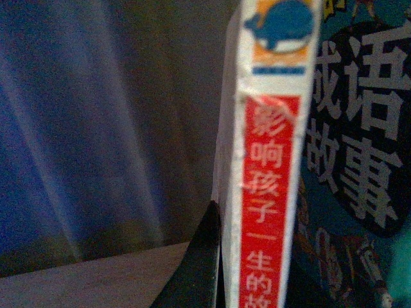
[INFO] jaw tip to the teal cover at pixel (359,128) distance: 0.071 metres
